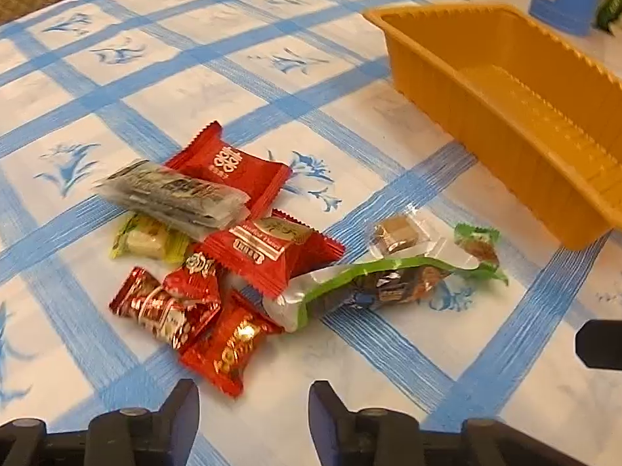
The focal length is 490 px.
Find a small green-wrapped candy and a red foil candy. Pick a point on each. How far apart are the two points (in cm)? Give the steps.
Small green-wrapped candy: pixel (482, 246), depth ≈ 27.4 cm
Red foil candy: pixel (231, 349), depth ≈ 22.7 cm
Difference across the image ≈ 15.7 cm
Depth difference = 27.4 - 22.7 = 4.7 cm
Distance = √(difference across the image² + depth difference²) = √(15.7² + 4.7²) = 16.4 cm
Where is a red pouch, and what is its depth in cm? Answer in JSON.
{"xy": [271, 249], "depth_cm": 24.0}
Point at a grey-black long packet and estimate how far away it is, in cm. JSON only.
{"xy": [174, 198], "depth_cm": 26.1}
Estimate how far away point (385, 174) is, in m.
0.329
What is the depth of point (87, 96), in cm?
38.2
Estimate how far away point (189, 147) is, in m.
0.300
